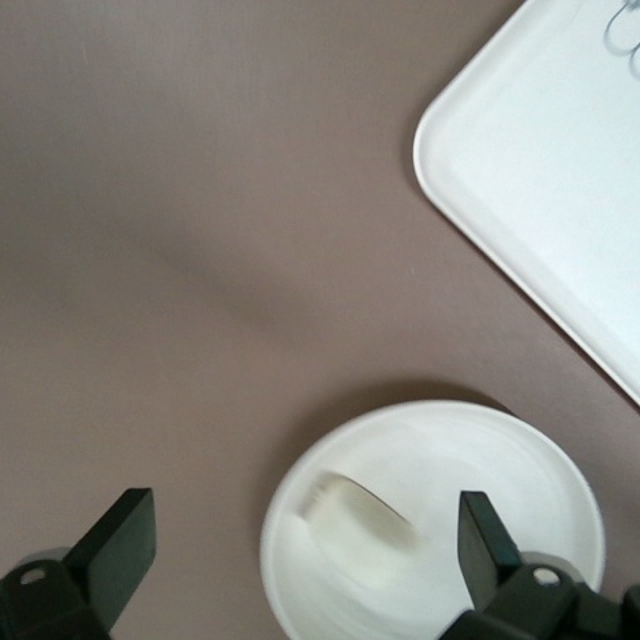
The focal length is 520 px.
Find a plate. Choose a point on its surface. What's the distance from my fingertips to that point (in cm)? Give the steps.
Where the fingertips would meet: pixel (306, 521), depth ~ 16.4 cm
Plate: pixel (416, 454), depth ~ 31.2 cm
Forward = object depth - fingertip depth = 31.2 - 16.4 = 14.8 cm
Right of the fingertips ~ 5.7 cm
Down from the fingertips ~ 1.5 cm
Straight-line distance = sqrt(forward**2 + right**2 + down**2) = sqrt(14.8**2 + 5.7**2 + 1.5**2) = 15.9 cm
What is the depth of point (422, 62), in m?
0.272
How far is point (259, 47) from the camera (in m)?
0.272
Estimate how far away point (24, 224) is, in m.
0.291
